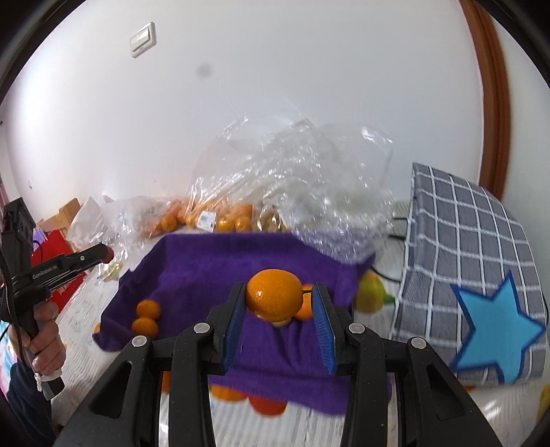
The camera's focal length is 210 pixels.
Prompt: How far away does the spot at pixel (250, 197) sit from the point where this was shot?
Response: The depth of the spot at pixel (250, 197) is 407 millimeters.

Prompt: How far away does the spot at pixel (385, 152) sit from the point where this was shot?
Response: The depth of the spot at pixel (385, 152) is 201 millimeters.

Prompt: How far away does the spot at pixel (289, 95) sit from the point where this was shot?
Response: The depth of the spot at pixel (289, 95) is 353 millimeters.

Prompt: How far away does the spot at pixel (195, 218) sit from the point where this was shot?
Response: The depth of the spot at pixel (195, 218) is 435 millimeters.

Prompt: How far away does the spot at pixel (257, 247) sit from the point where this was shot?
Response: The depth of the spot at pixel (257, 247) is 322 millimeters.

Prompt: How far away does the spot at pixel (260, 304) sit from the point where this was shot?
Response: The depth of the spot at pixel (260, 304) is 107 millimeters.

